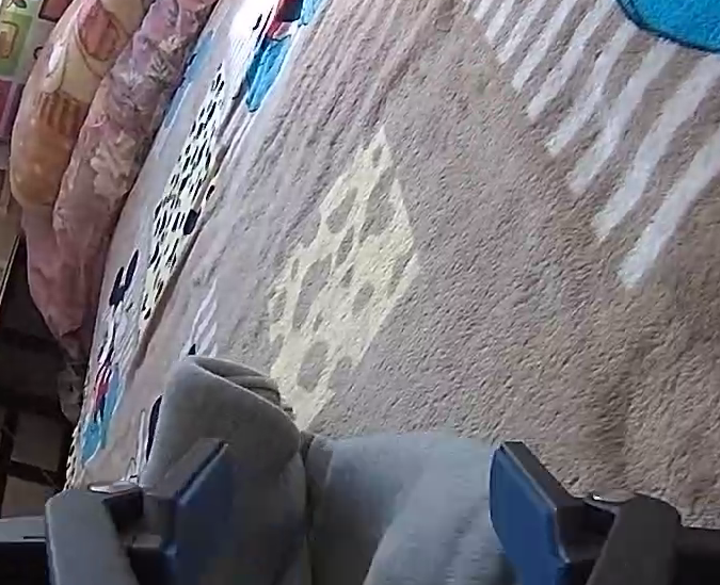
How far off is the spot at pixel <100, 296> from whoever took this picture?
Around 1.441 m.
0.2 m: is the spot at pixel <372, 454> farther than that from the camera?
Yep.
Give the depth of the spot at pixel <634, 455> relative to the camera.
Around 0.179 m.
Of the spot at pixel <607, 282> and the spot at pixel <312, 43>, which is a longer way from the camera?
The spot at pixel <312, 43>.
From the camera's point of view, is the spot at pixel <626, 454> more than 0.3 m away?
Nope.
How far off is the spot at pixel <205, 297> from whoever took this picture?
Around 0.624 m.
